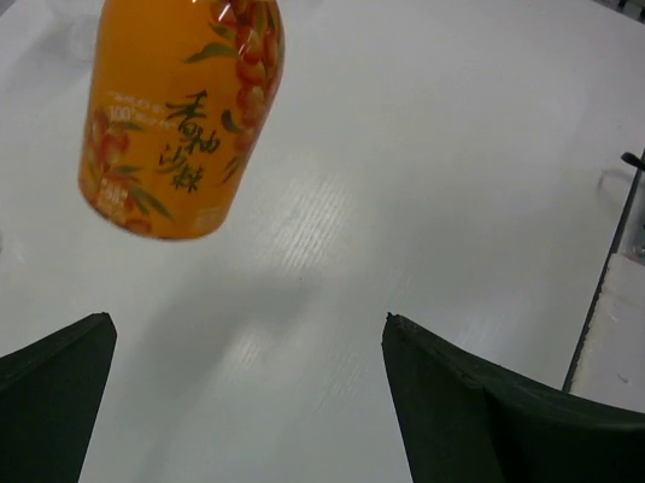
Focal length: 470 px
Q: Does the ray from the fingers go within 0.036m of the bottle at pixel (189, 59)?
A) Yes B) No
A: B
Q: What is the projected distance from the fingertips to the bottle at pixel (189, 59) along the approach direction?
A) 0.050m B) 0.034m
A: A
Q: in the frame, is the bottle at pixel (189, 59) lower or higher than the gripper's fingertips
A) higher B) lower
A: A
